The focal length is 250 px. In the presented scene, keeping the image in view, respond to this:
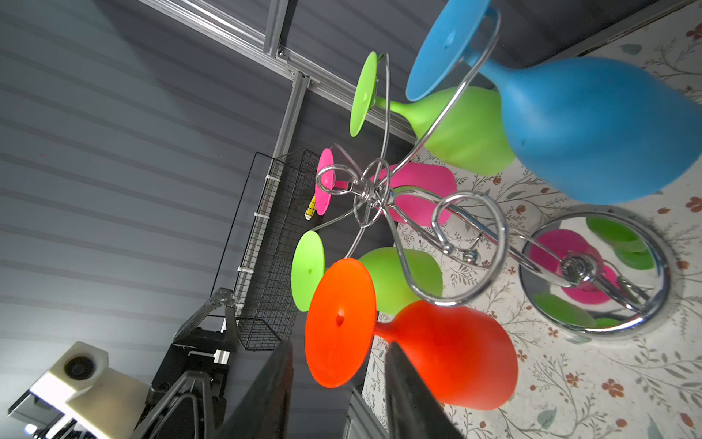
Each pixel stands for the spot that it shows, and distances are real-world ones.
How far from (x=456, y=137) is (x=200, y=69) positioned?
0.59 meters

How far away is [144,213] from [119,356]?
0.896 ft

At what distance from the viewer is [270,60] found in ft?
2.02

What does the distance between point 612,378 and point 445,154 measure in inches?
11.67

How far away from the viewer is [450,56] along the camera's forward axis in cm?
14.4

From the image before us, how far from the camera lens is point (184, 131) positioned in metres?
0.56

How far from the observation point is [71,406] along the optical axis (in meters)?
0.18

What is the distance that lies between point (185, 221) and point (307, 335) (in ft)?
1.62

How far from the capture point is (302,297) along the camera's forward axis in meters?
0.25

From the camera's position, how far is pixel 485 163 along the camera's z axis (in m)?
0.26

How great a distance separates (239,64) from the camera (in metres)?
0.60

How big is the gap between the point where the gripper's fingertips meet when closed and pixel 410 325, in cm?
11.4

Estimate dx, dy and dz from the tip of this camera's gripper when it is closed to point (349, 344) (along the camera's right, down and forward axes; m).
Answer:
(0.008, 0.022, 0.051)

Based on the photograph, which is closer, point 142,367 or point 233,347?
point 233,347

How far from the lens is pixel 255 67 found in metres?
0.62

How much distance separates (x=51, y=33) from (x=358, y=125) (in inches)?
26.05

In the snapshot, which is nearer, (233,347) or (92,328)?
(233,347)

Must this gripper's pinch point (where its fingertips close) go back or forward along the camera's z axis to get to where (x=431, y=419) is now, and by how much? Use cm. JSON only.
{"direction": "back", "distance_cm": 3.4}

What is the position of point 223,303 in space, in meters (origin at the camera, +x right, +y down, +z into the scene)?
(-0.121, 0.089, 0.262)

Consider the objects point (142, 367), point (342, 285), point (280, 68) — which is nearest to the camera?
point (342, 285)

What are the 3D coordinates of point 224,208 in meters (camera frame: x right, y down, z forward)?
(-0.268, -0.012, 0.582)

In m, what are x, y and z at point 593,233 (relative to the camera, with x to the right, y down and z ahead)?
(0.324, 0.023, 0.311)

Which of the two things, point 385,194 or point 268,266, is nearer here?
point 385,194

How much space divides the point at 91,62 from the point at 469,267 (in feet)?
2.76

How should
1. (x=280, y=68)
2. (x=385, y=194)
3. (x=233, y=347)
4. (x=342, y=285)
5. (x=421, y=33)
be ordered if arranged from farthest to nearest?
(x=280, y=68), (x=421, y=33), (x=233, y=347), (x=385, y=194), (x=342, y=285)

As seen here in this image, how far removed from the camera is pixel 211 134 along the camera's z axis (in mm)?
577

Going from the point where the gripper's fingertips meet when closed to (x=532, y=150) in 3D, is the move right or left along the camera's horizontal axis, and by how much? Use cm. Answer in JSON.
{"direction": "right", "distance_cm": 13.6}
